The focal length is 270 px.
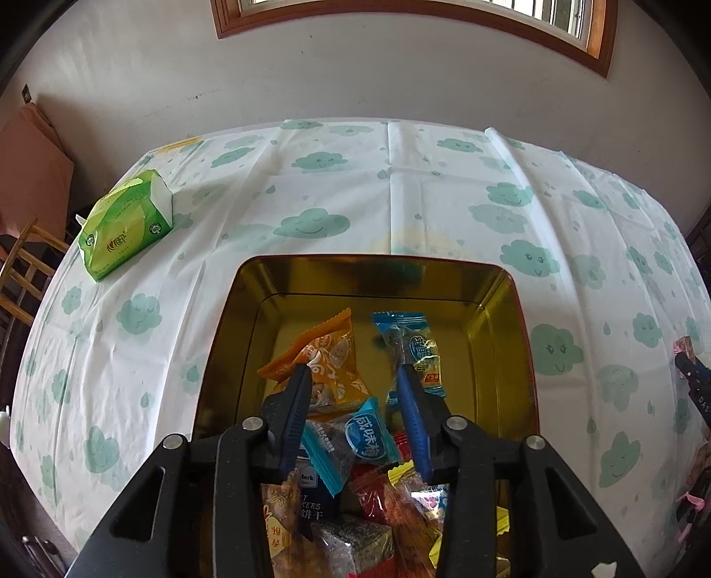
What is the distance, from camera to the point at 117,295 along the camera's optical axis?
222 mm

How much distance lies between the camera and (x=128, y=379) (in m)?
0.18

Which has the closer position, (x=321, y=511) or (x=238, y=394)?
(x=321, y=511)

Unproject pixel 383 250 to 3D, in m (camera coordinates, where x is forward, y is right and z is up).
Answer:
(0.231, 0.026, 0.045)

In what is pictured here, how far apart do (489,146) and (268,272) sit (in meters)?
0.38

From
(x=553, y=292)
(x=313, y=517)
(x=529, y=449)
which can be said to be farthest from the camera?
(x=553, y=292)

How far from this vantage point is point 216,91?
2.637 feet

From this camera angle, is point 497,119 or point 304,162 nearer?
point 304,162

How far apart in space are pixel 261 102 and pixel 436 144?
95.2 centimetres

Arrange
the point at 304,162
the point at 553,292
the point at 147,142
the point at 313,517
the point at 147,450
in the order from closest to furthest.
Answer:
the point at 313,517
the point at 147,450
the point at 553,292
the point at 304,162
the point at 147,142

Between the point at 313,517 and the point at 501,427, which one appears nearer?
the point at 313,517

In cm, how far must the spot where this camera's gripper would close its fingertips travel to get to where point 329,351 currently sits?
2.8

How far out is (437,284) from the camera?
0.18 metres

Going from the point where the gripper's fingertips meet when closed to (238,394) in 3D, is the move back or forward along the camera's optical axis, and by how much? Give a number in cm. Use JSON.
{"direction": "forward", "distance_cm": 3.6}

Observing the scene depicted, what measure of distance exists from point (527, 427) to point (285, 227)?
25.1 cm

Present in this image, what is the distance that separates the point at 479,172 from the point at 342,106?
86.9cm

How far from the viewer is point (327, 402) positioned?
14.1 cm

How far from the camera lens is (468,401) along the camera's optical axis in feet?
0.54

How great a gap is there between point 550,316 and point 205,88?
1378 mm

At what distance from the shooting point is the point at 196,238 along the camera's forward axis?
25.1cm

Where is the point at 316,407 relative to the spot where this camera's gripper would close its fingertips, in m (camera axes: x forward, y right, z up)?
(0.008, -0.020, -0.022)

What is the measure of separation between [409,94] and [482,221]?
902mm

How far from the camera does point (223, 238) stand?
0.812 ft

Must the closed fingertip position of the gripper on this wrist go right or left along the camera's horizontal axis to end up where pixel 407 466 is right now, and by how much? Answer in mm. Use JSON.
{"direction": "right", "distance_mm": 26}

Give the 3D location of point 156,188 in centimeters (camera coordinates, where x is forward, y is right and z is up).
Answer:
(25.2, -24.3, 14.0)

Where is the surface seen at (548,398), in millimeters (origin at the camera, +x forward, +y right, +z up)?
(157, 145, -72)

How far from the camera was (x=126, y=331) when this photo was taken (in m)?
0.20
